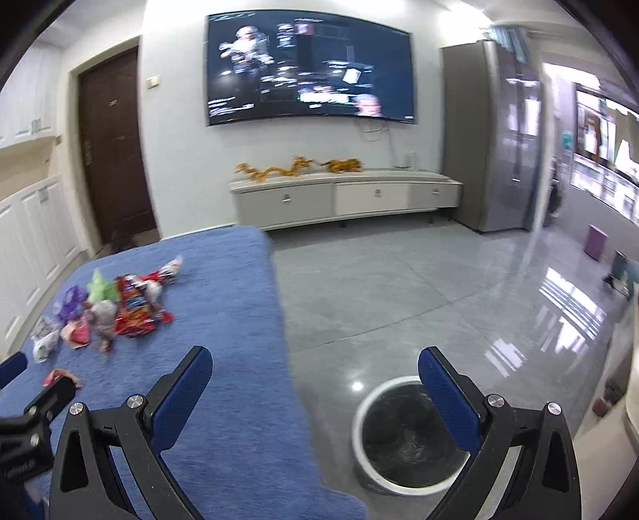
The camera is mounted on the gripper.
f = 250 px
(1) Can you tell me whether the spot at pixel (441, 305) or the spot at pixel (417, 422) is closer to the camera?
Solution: The spot at pixel (417, 422).
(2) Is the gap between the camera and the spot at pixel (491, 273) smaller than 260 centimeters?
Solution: Yes.
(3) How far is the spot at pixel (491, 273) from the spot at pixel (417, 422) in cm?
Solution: 121.5 centimeters.
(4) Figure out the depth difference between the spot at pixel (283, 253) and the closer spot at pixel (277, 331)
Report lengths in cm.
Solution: 117.9 centimeters.
